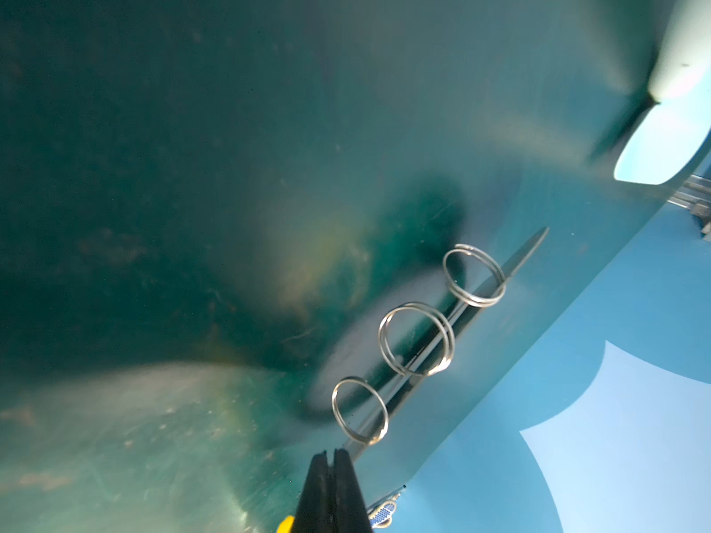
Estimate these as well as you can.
Given point (240, 76) and point (224, 344), the farther one from the lens is point (224, 344).
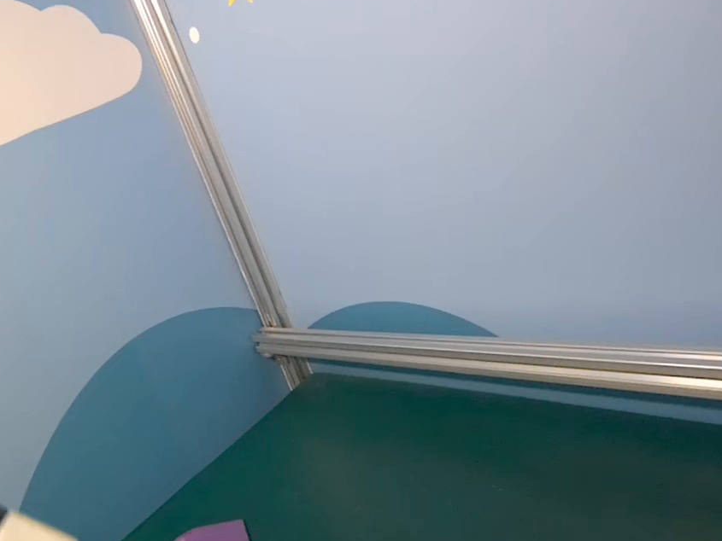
Given point (431, 505) and point (120, 445), the farther one from the lens is point (120, 445).
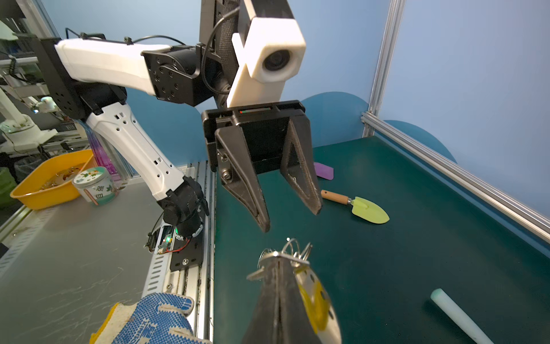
Given point (409, 180) and point (193, 172), the farther one from the lens is point (193, 172).
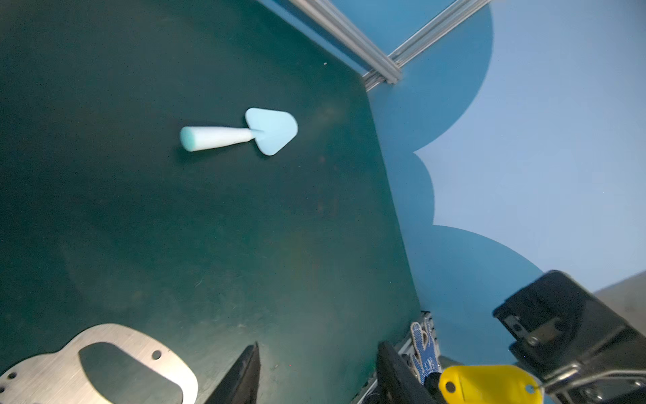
Given point (396, 332) and point (272, 74), the farther one from the lens is point (396, 332).
